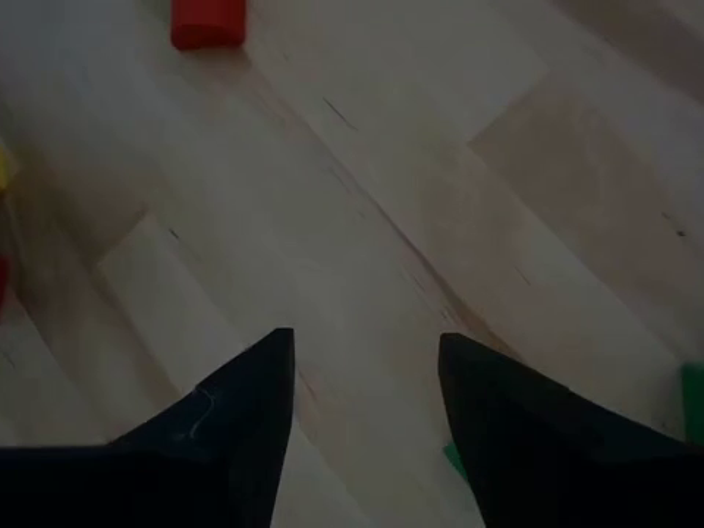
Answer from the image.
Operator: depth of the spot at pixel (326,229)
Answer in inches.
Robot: Somewhere near 8.8 in.
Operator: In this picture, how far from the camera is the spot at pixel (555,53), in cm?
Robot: Roughly 21.0 cm.
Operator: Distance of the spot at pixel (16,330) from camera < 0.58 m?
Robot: yep
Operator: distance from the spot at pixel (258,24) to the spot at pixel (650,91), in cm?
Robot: The distance is about 18.2 cm.
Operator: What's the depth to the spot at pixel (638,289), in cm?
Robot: 19.4 cm from the camera.
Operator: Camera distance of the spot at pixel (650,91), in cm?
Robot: Roughly 20.0 cm.
